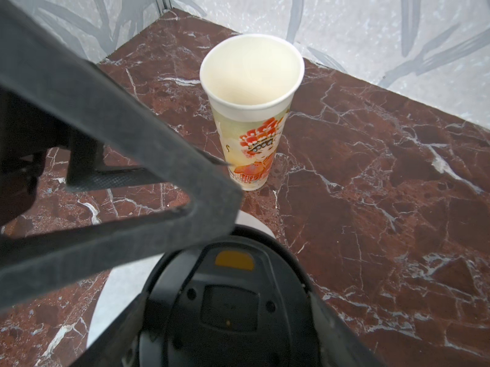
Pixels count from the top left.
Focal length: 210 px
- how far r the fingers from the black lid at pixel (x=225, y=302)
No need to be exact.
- 1 cm
